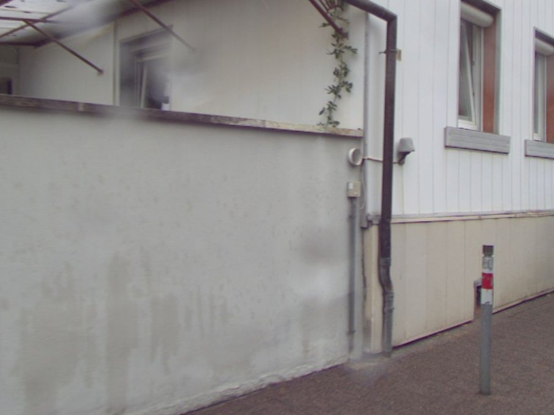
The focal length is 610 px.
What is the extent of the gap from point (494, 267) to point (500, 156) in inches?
43.4

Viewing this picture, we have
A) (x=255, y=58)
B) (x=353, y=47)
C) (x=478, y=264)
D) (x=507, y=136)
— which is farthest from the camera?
(x=507, y=136)

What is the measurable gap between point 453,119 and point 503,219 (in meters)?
1.34

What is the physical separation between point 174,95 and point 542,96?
4.77m

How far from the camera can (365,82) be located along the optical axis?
4.64 meters

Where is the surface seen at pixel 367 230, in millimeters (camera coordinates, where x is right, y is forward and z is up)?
(687, 4673, -163)

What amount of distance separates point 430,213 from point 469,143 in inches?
36.9

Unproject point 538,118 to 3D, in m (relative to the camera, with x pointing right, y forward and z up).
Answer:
(3.36, 7.92, 1.12)

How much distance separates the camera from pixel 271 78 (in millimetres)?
5278

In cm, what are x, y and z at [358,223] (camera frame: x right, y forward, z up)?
(61, 466, -11)

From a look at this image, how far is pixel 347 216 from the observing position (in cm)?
455

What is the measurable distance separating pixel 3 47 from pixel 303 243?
6971 mm

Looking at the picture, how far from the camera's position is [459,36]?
6.66 meters

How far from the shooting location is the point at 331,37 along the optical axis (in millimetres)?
4855

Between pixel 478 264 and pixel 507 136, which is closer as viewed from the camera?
pixel 478 264

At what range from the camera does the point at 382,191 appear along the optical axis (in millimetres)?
4766

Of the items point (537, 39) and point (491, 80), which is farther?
point (537, 39)

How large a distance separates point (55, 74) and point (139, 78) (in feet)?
5.08

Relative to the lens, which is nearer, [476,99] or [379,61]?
[379,61]

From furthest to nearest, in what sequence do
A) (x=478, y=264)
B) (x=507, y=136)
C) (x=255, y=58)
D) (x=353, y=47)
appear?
(x=507, y=136)
(x=478, y=264)
(x=255, y=58)
(x=353, y=47)

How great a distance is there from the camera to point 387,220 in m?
4.68

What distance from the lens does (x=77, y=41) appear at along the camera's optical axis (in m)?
7.49

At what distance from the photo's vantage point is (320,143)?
4.34 meters
